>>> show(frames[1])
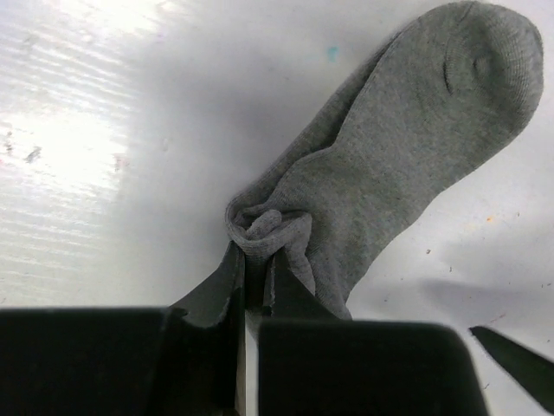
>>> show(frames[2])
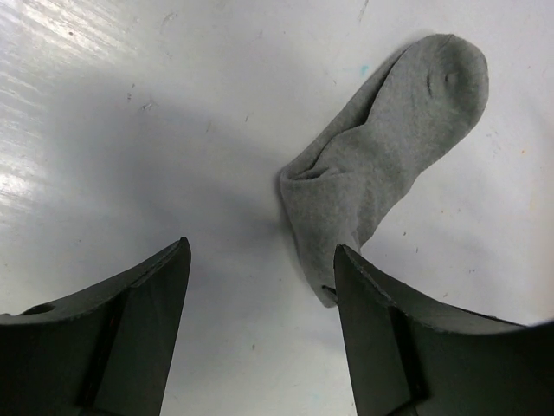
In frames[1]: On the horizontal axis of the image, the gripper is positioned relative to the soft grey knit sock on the left.
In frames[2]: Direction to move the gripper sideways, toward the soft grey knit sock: right.
